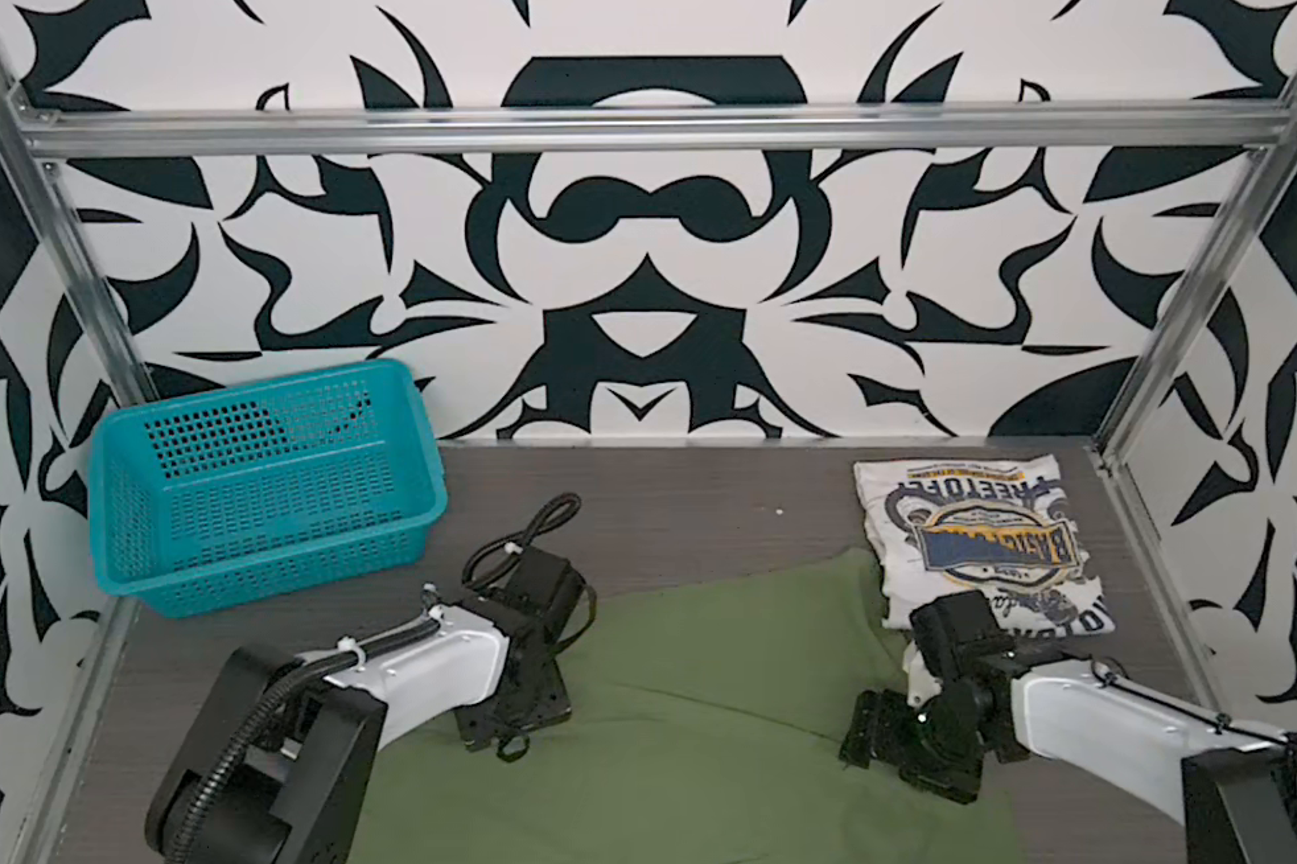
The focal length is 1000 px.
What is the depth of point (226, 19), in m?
0.890
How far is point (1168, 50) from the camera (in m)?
0.918
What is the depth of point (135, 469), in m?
1.152
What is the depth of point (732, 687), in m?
1.016
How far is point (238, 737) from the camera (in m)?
0.467
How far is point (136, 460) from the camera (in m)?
1.149
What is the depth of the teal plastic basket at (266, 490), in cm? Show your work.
Edge pixels: (89, 519), (444, 461)
Physical size ≈ 36.9 cm
Size in pixels = √((444 - 89)² + (519 - 461)²) = 360 px
Depth = focal length · physical size / size in pixels = 1000 · 36.9 / 360 = 102.5 cm
